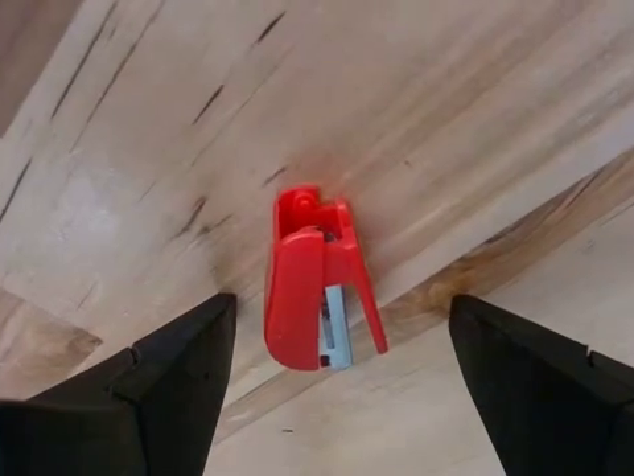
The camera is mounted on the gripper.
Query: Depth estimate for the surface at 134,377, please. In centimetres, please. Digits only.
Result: 6.3
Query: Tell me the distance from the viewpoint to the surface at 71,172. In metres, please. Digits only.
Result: 0.077
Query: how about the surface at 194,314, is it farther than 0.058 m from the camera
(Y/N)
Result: Y
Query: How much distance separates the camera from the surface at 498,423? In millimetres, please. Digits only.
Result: 83
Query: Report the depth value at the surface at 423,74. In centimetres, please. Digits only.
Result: 6.8
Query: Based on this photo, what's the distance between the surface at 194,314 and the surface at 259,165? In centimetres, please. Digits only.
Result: 3.4
